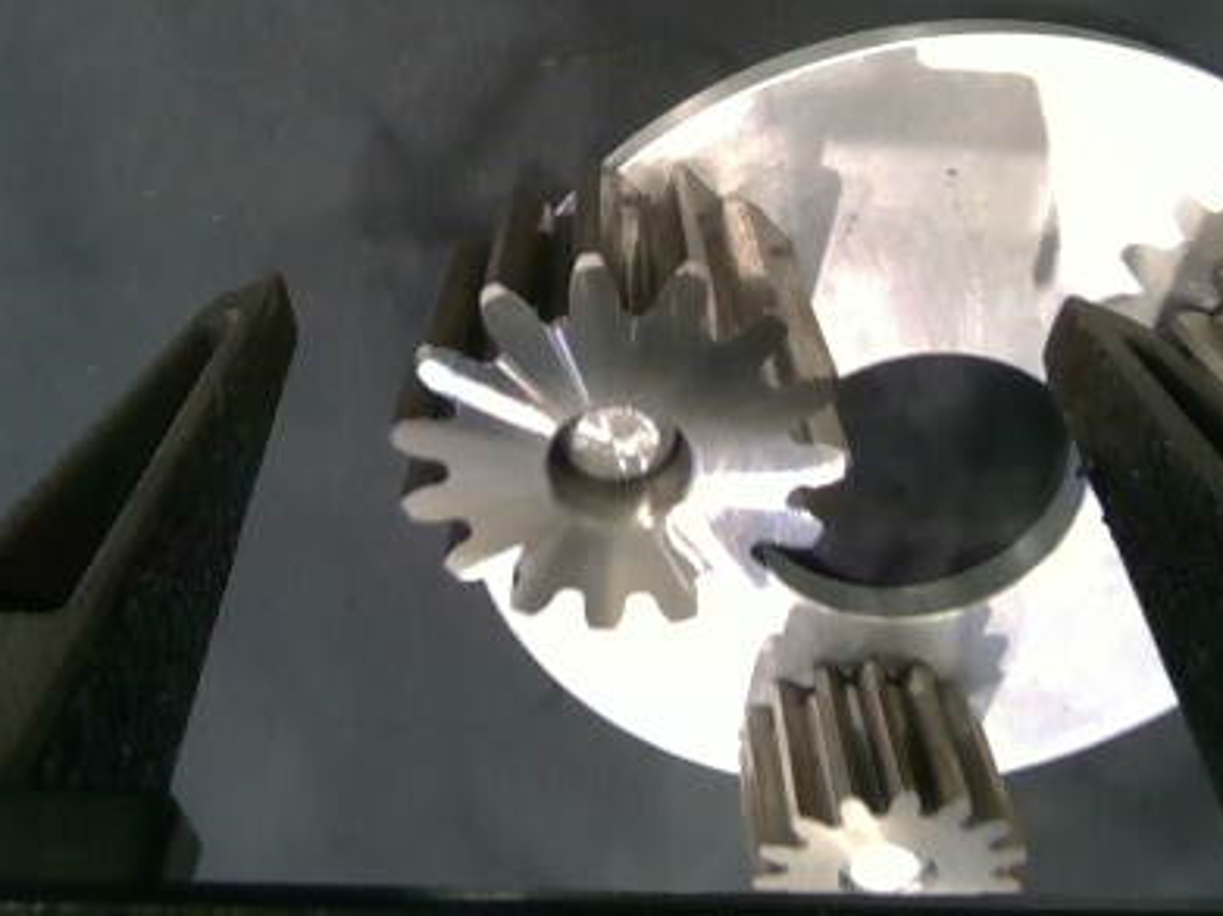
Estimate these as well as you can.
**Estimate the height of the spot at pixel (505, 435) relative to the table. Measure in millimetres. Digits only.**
40

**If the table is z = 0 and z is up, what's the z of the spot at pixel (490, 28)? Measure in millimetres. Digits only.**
0

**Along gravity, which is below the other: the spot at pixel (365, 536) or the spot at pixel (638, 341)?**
spot at pixel (365, 536)

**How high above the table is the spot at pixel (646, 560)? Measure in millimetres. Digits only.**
40

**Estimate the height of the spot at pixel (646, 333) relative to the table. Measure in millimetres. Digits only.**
42

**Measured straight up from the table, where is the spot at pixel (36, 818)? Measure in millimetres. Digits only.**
91

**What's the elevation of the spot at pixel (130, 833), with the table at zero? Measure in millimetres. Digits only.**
91

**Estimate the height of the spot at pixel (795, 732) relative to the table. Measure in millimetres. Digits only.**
17

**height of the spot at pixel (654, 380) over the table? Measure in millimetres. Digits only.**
40

